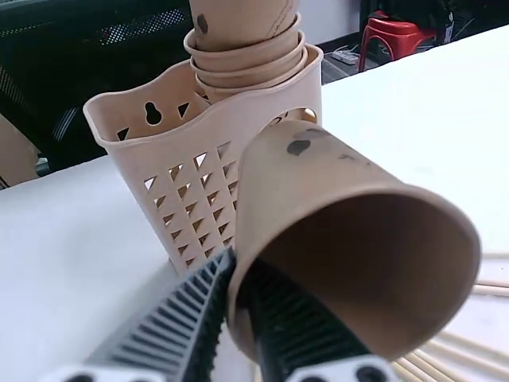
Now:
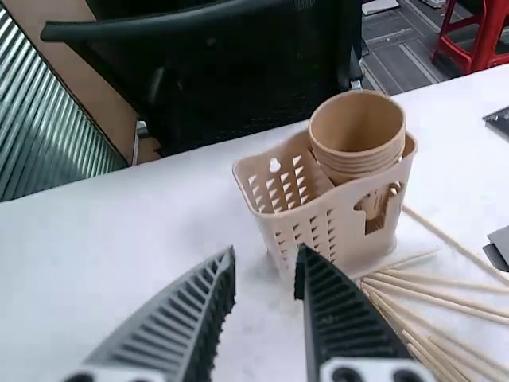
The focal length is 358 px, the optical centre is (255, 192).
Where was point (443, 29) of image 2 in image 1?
hidden
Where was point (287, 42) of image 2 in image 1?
hidden
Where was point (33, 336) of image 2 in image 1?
out of view
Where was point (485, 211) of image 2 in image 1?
[432, 181]
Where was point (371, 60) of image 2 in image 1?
hidden
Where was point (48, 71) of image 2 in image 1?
out of view
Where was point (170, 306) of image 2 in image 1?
on the gripper
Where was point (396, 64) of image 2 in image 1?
hidden
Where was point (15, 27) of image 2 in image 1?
out of view
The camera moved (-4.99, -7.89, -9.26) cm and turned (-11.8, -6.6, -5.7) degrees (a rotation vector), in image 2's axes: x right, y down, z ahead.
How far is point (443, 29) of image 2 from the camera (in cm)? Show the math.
Match in image 1: hidden, so can't triangulate
Estimated depth ≈ 147.5 cm
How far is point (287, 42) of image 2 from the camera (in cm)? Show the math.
Match in image 1: hidden, so can't triangulate
Estimated depth ≈ 60.7 cm
